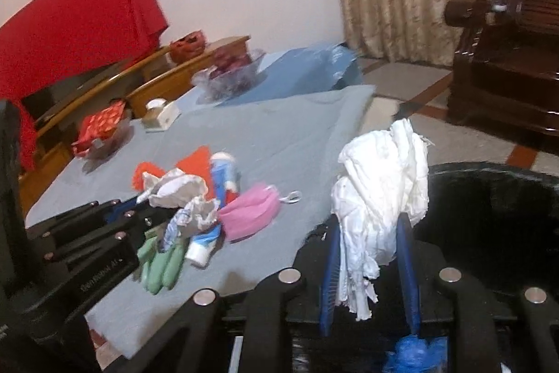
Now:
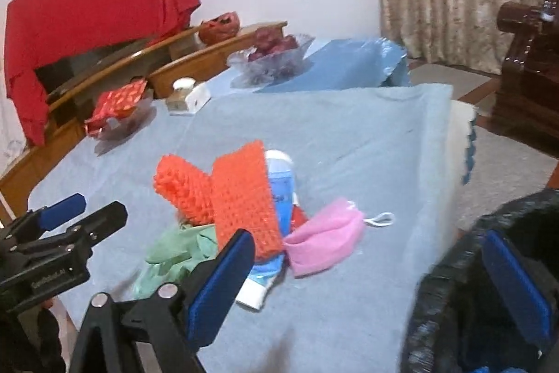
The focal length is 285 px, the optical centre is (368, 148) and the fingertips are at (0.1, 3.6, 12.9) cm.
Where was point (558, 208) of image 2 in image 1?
[440, 182]
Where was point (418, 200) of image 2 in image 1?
[319, 181]
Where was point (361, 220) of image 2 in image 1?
[276, 198]
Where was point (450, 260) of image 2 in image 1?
[327, 221]
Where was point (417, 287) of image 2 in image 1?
[304, 241]
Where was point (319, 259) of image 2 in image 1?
[242, 226]
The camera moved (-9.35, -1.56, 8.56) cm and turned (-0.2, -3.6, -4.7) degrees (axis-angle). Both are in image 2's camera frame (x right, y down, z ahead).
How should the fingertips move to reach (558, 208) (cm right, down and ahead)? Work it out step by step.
Same point in image 1: (440, 182)
Lens distortion: too large to triangulate
Depth by eye ≈ 23.3 cm
Right of the camera ≈ 19.0 cm
Down from the camera ≈ 5.9 cm
From the fingertips = (right, down, depth) - fingertips = (19.0, 5.9, 23.3) - (0.1, 3.6, 12.9) = (18.9, 2.3, 10.4) cm
Between the fingers? no
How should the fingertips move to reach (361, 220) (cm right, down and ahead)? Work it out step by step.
Same point in image 1: (276, 198)
Lens distortion: too large to triangulate
Depth by eye ≈ 26.6 cm
Right of the camera ≈ -0.7 cm
Down from the camera ≈ 6.9 cm
From the fingertips = (right, down, depth) - fingertips = (-0.7, 6.9, 26.6) - (0.1, 3.6, 12.9) = (-0.8, 3.3, 13.7) cm
Between the fingers? no
